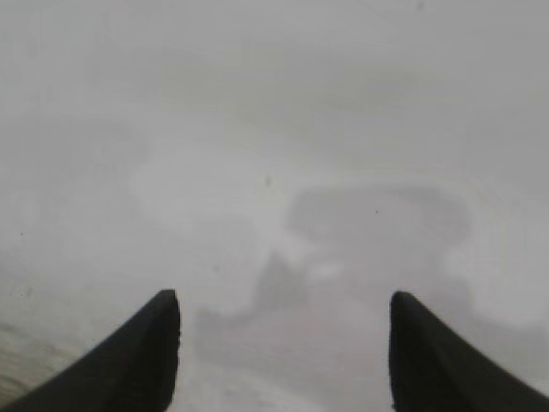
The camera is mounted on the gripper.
Operator: Identify the one closer to the camera: the spot at pixel column 506, row 298 or the spot at pixel column 211, row 62.
Robot: The spot at pixel column 506, row 298
Operator: Identify the one closer to the camera: the spot at pixel column 529, row 344 or the spot at pixel column 157, row 255.
Robot: The spot at pixel column 529, row 344
Operator: Identify the one closer to the camera: the spot at pixel column 236, row 2 or the spot at pixel column 443, row 214.
Robot: The spot at pixel column 443, row 214
Operator: Looking at this photo, what's the depth of the spot at pixel column 110, row 289?
Robot: 0.290 m
Operator: Based on this photo, what's the distance between the spot at pixel column 529, row 344 and the spot at pixel column 211, row 62?
Robot: 0.239 m
Operator: If you stretched a string from the spot at pixel column 236, row 2 straight to the spot at pixel column 157, row 255, how long would it be?
Robot: 0.165 m
